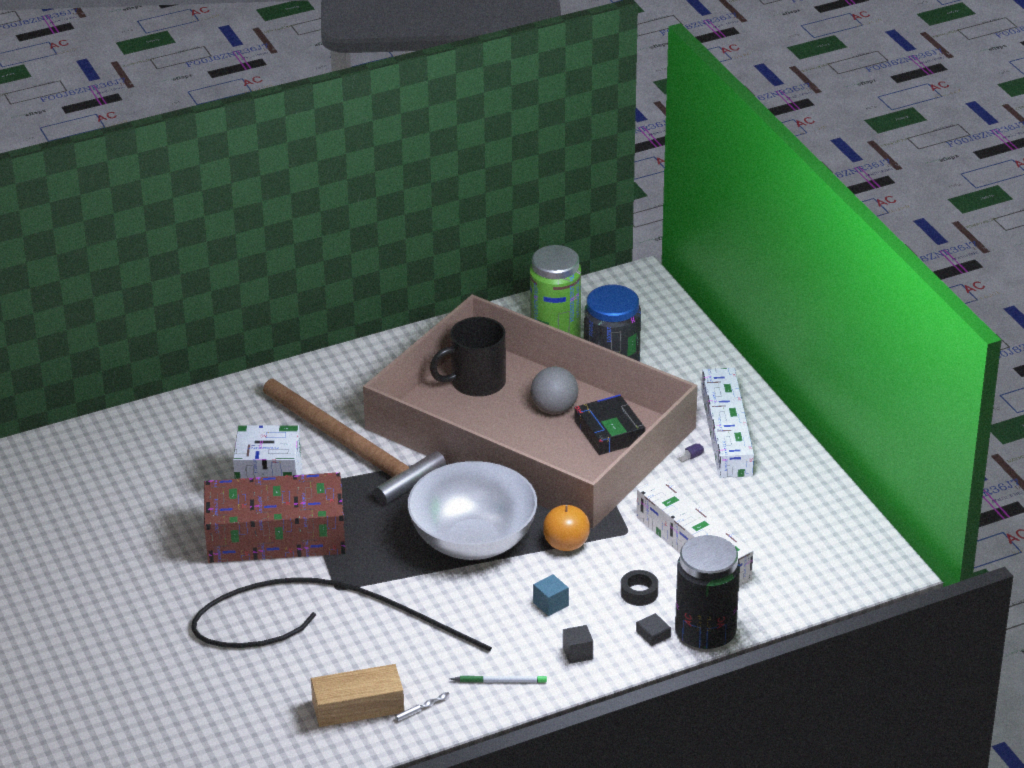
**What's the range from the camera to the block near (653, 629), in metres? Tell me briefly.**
I'd say 3.59 m.

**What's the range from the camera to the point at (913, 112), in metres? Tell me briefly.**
I'd say 5.76 m.

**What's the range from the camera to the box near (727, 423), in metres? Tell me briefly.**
I'd say 3.88 m.

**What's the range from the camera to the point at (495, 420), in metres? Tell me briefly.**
I'd say 3.95 m.

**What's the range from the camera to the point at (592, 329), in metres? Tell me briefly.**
I'd say 3.97 m.

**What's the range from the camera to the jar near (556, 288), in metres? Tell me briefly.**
I'd say 3.99 m.

